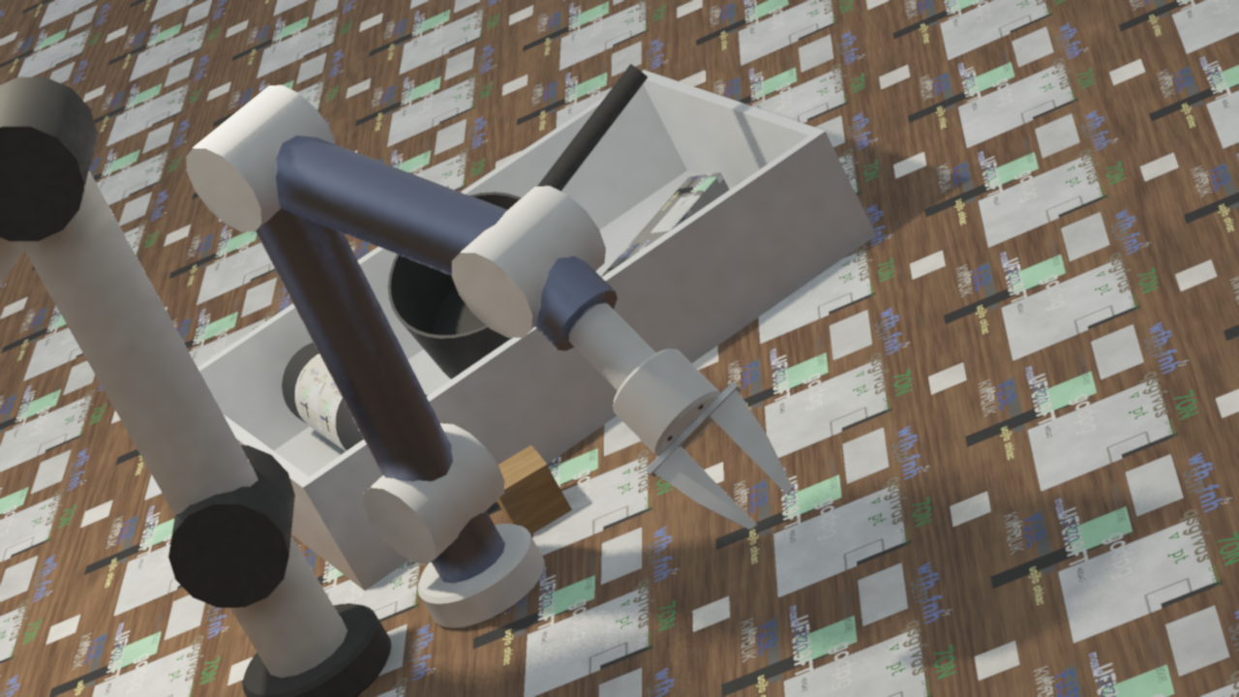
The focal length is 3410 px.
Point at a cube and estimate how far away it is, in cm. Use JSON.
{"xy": [530, 492], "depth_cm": 304.8}
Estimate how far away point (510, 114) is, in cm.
399.6
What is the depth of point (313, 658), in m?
2.952
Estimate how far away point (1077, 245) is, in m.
3.056
